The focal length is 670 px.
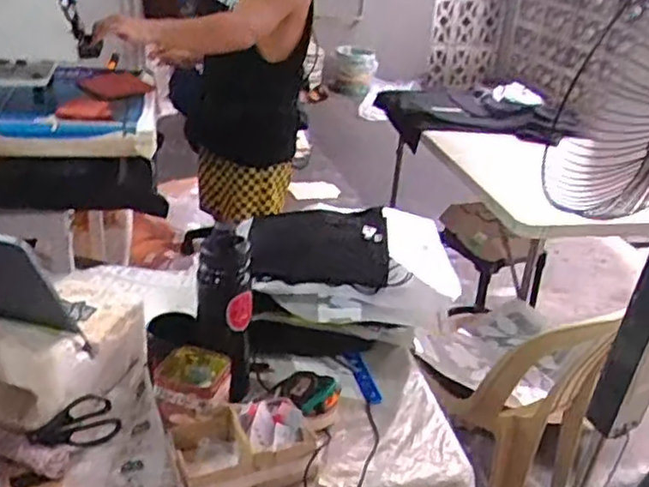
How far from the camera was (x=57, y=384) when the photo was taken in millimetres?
857

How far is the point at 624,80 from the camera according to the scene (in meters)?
0.719

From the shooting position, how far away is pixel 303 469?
0.849 m

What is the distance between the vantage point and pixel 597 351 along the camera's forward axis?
141.1 cm

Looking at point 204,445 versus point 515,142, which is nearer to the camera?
point 204,445

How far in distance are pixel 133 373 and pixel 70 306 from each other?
0.144 metres

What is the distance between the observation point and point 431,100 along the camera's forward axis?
2.569 meters

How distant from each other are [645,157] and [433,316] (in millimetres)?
415

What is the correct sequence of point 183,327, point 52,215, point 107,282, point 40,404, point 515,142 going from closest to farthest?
point 40,404
point 183,327
point 107,282
point 52,215
point 515,142

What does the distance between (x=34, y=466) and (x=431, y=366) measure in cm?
89.9

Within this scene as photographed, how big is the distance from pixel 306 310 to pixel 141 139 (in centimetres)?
51.1

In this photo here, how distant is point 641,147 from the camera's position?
80.4cm

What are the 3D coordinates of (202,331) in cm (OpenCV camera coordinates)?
(-19.1, 13.8, 104.5)

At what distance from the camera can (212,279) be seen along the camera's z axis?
36.68 inches

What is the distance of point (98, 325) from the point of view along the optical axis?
0.957m

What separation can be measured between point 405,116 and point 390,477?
173.2 centimetres

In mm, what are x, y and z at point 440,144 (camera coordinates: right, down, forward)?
(412, -352, 2371)

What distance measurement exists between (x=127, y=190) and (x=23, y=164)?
0.213 metres

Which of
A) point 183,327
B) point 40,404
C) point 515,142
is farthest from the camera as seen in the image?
point 515,142

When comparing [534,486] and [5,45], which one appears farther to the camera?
[534,486]

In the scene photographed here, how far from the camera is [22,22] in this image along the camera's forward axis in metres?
1.330

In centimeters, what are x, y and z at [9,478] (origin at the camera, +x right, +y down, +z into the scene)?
(-39.5, 29.5, 83.4)

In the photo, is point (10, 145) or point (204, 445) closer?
point (204, 445)
